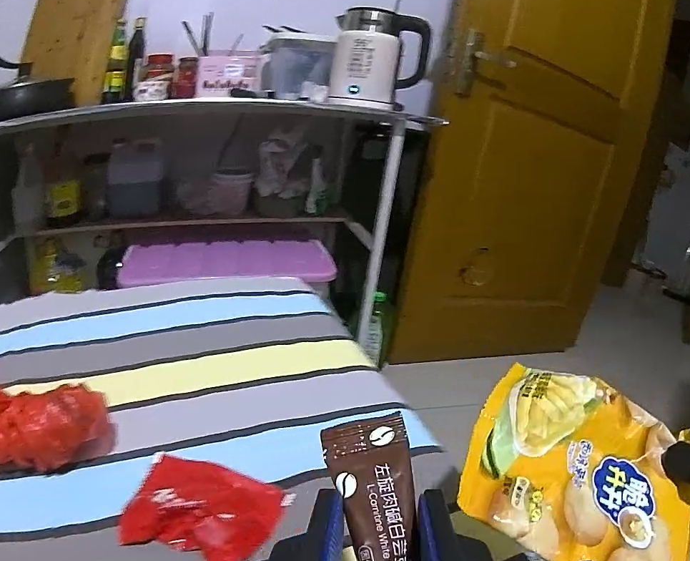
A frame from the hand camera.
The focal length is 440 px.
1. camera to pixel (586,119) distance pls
1138 mm
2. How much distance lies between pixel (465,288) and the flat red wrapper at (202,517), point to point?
1160 mm
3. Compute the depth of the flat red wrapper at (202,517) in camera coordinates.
199 mm
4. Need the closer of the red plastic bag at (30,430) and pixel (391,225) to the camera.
the red plastic bag at (30,430)
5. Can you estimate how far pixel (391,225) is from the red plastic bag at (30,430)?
1157 mm
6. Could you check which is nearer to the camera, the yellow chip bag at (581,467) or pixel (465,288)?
the yellow chip bag at (581,467)
